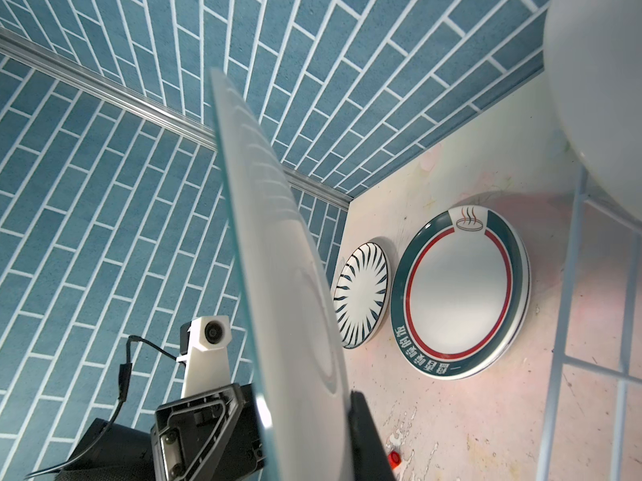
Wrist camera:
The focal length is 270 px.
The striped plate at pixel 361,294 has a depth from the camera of 55.6cm.
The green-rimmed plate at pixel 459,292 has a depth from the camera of 32.5cm.
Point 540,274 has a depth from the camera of 25.8cm.
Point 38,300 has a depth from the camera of 54.7cm.
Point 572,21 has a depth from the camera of 13.5cm.
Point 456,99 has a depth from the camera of 43.8cm.
